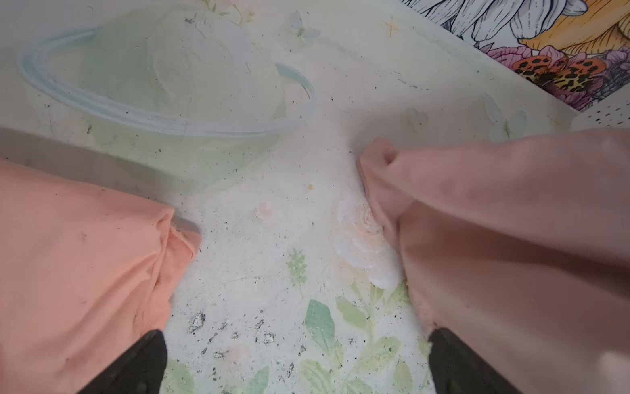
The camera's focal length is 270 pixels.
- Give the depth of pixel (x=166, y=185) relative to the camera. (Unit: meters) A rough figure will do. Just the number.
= 0.25
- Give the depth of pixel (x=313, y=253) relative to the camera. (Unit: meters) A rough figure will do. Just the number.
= 0.30
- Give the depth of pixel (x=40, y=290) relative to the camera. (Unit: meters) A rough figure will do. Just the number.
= 0.18
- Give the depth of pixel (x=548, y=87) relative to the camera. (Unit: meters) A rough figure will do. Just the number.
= 0.56
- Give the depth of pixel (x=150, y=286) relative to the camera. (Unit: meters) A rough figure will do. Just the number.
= 0.21
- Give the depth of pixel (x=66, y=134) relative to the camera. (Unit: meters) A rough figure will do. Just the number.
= 0.23
